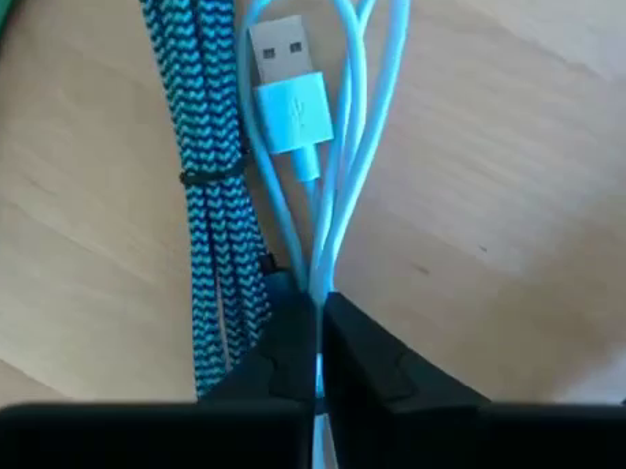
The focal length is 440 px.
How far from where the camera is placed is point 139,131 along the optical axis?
0.353 feet

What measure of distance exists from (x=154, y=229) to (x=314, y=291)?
44 mm

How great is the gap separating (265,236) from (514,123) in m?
0.063

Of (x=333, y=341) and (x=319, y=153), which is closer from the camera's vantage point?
(x=333, y=341)

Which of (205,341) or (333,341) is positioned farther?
(205,341)

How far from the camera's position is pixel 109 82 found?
106 millimetres

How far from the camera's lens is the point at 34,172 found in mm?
112

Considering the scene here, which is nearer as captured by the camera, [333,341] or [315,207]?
[333,341]

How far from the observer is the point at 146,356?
0.120m

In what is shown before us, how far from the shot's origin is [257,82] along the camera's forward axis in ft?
0.344

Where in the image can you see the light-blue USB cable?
[300, 109]

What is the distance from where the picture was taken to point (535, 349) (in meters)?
0.111

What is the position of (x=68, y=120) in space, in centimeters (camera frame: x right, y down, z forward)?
(-6.2, -2.9, 10.8)

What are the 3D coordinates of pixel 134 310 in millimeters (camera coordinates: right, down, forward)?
(-49, 21, 117)

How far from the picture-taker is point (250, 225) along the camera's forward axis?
0.350 ft

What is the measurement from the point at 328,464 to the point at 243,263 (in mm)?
60

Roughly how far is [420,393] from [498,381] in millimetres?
62

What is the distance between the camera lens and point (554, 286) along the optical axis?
4.25 inches
